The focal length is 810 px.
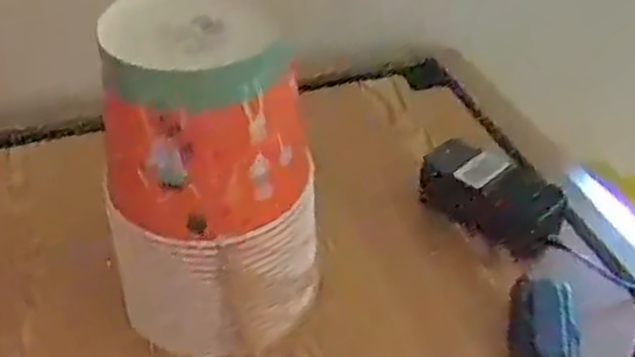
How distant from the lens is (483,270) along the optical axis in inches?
28.95

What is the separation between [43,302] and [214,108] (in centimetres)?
29.1

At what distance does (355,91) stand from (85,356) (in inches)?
17.33

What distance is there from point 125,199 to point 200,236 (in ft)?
0.200

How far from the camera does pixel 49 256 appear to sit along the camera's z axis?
74.5cm

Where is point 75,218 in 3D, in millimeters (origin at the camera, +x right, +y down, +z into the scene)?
(-236, 39, 784)

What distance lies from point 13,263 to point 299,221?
0.958 feet

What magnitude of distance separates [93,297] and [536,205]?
0.400m

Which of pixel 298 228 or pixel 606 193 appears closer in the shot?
pixel 298 228

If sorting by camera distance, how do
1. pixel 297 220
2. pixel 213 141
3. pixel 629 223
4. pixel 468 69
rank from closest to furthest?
pixel 213 141, pixel 297 220, pixel 629 223, pixel 468 69

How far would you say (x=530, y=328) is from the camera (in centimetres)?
65.3

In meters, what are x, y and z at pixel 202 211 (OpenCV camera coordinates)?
(-0.077, 0.022, 0.548)

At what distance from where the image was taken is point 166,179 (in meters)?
0.541

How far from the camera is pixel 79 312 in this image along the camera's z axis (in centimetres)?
68.8

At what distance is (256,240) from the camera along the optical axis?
0.579 metres

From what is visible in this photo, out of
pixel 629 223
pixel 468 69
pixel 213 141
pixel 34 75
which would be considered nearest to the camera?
pixel 213 141

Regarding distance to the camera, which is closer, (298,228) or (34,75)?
(298,228)

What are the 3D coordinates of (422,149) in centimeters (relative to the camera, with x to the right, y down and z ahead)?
(11.0, -3.0, 85.8)

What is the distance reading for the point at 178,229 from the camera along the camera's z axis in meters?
0.557

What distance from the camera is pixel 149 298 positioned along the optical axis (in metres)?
0.657

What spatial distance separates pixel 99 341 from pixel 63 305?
6.0 cm

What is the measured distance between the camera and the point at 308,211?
631mm

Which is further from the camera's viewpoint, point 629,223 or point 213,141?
point 629,223
